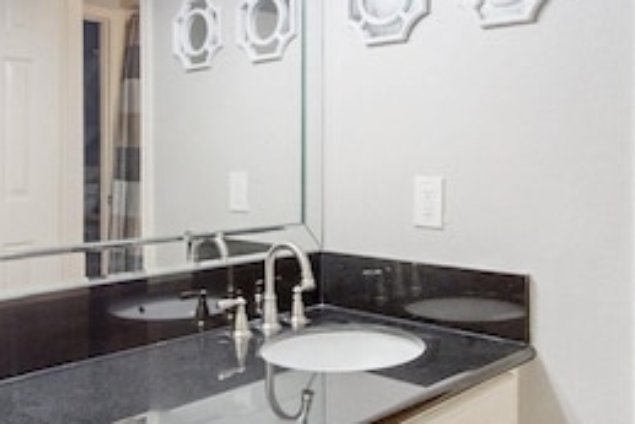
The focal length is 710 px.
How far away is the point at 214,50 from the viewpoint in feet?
5.92

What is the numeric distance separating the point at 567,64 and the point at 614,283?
1.53 ft

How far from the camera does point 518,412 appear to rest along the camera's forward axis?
166 cm

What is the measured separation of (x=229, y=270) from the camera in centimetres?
178

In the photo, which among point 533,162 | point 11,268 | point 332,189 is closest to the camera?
point 11,268

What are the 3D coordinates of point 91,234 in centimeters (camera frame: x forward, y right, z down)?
(149, -48, 4)

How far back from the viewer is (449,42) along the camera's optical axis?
1.71 m

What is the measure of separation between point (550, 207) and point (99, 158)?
38.9 inches

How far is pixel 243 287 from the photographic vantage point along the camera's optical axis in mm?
1809

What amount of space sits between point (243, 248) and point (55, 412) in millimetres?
761

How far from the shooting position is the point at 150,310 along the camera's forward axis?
62.6 inches

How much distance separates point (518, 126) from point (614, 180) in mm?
232

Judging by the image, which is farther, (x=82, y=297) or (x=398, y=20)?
(x=398, y=20)

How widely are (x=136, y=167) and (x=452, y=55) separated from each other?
79 centimetres

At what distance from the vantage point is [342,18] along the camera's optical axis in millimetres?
1908

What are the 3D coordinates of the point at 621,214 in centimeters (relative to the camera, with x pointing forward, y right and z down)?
(151, 61, 0)

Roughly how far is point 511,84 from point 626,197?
13.5 inches

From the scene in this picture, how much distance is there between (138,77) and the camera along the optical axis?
1.61 m

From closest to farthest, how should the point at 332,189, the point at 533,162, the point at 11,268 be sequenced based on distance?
1. the point at 11,268
2. the point at 533,162
3. the point at 332,189

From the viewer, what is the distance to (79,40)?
4.82ft

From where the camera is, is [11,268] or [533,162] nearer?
[11,268]

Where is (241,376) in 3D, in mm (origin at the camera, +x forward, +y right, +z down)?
(1389, -150, 311)

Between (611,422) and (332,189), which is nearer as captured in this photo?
(611,422)
